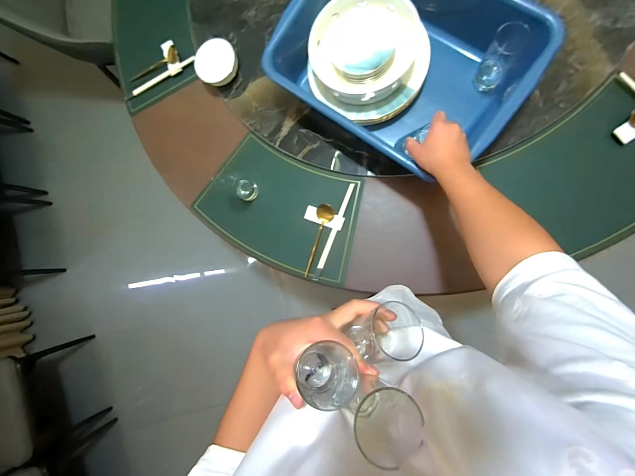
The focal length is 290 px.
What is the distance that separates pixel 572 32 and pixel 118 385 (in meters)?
2.500

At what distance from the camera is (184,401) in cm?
192.9

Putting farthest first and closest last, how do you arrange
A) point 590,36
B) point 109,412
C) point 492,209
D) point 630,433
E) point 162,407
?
1. point 162,407
2. point 109,412
3. point 590,36
4. point 492,209
5. point 630,433

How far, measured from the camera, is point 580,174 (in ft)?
2.222

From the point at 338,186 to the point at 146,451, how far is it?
6.557 ft

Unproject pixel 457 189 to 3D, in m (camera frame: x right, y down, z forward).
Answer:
(0.225, -0.078, 0.466)

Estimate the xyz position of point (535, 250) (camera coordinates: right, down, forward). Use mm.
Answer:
(278, 15, 370)

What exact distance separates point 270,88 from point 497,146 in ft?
1.983

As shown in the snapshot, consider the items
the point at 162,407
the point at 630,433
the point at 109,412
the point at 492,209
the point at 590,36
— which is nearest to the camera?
the point at 630,433

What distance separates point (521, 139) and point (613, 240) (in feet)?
1.020

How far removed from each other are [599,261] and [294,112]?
0.847 meters

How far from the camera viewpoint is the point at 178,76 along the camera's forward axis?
892 mm

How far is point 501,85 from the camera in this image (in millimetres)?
652

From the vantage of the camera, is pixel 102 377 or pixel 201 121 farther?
pixel 102 377

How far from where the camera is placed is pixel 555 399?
0.219 metres

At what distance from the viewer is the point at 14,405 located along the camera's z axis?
3.990 feet

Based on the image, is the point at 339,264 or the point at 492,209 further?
the point at 339,264

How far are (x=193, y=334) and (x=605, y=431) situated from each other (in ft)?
7.644

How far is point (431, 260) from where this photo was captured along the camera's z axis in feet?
2.378

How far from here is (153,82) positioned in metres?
0.898

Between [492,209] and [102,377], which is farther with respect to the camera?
[102,377]

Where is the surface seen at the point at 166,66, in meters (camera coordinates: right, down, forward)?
(-0.465, -0.528, 0.892)

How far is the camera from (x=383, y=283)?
75.7 cm
